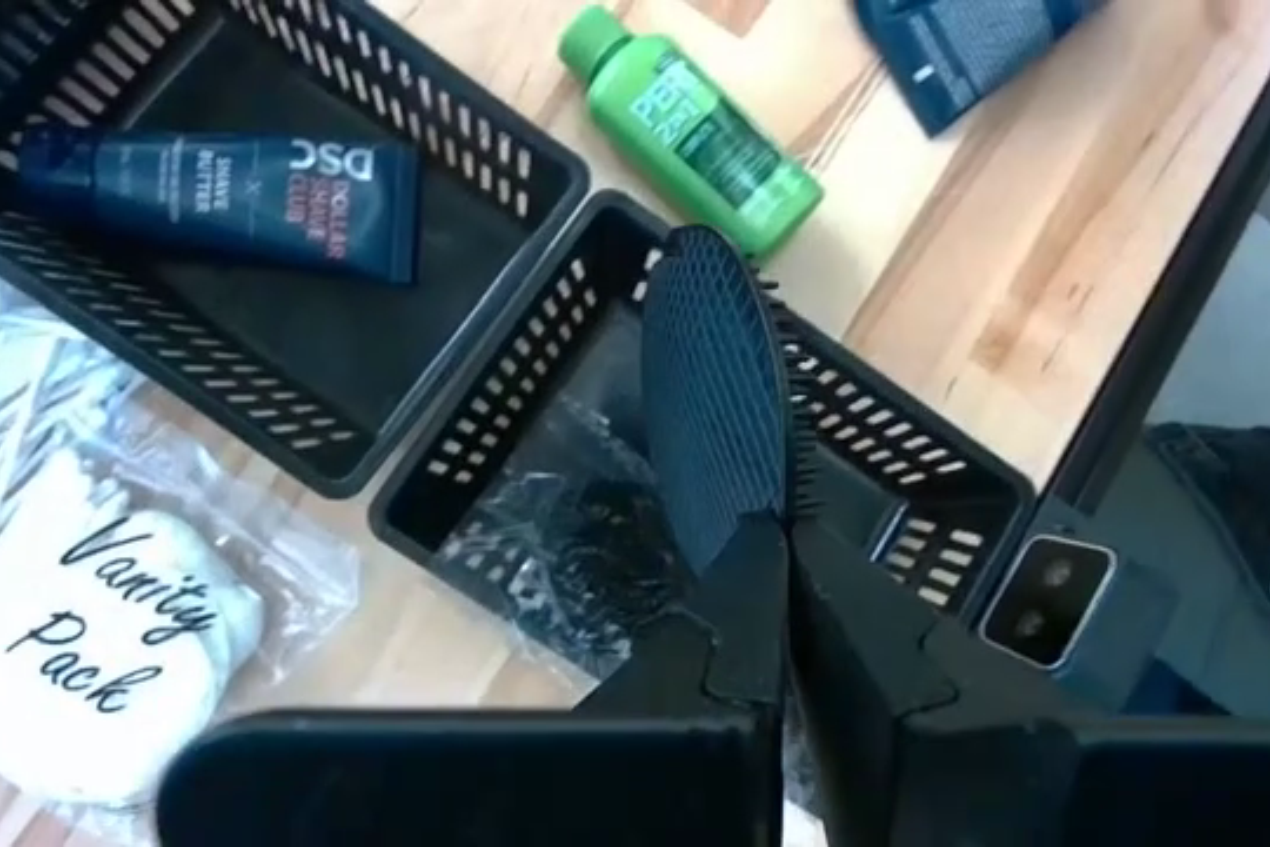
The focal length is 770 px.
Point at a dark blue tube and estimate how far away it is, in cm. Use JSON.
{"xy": [210, 175], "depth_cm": 22.4}
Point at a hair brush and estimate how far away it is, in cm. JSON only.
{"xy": [716, 403], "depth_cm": 12.9}
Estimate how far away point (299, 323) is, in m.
0.244
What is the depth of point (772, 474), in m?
0.110
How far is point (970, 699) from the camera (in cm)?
5.9
